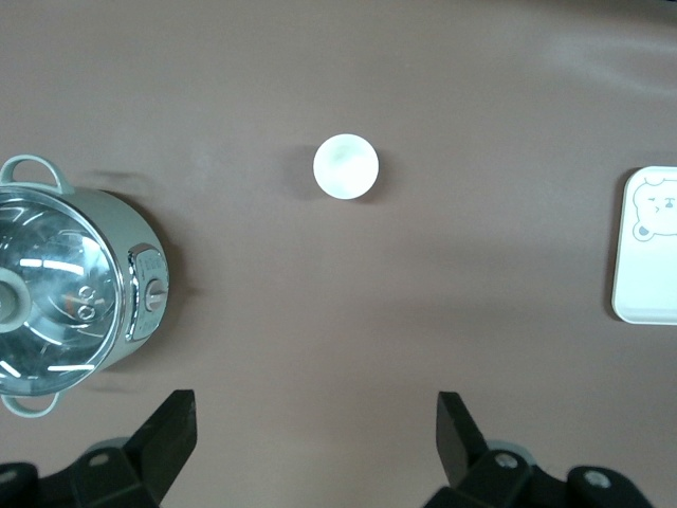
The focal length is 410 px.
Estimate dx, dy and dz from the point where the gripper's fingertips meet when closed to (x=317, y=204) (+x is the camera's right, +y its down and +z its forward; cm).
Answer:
(-2.3, -13.8, 41.4)

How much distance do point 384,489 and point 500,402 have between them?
222mm

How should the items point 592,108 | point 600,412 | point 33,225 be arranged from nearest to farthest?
1. point 33,225
2. point 592,108
3. point 600,412

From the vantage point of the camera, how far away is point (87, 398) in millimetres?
614

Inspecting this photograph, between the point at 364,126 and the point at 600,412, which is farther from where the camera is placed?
the point at 600,412

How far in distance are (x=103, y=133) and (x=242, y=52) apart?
22.6 centimetres

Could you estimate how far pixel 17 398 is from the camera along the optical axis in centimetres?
59.6

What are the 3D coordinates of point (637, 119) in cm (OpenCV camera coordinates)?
(40.7, -19.2, 56.0)

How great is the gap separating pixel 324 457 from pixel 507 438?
0.912 feet

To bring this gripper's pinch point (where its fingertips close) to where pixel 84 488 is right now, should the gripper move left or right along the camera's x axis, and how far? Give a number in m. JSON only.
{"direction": "left", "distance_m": 0.049}

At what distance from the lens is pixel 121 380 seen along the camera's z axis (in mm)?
610

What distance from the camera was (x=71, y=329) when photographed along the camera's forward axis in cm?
50.9

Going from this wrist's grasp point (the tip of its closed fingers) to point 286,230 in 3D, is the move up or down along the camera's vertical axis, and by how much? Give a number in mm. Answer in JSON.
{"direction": "up", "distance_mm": 102}

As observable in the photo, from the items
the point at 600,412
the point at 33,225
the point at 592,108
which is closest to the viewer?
the point at 33,225

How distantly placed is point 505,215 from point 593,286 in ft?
0.548

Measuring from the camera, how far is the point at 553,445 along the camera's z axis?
24.17 inches

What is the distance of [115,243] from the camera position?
0.468 m

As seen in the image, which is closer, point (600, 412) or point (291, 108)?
point (291, 108)

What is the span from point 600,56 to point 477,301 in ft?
1.219

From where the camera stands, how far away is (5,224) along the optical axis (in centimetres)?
47.6

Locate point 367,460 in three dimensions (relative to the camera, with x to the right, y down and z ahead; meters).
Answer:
(0.039, 0.307, 0.620)

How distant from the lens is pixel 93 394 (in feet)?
2.010

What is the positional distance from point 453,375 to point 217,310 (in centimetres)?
35.9

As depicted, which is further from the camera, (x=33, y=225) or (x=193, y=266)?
(x=193, y=266)

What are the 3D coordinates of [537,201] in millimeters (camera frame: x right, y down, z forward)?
(276, -80, 574)

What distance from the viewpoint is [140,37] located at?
21.82 inches

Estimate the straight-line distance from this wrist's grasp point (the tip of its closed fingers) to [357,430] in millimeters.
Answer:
492
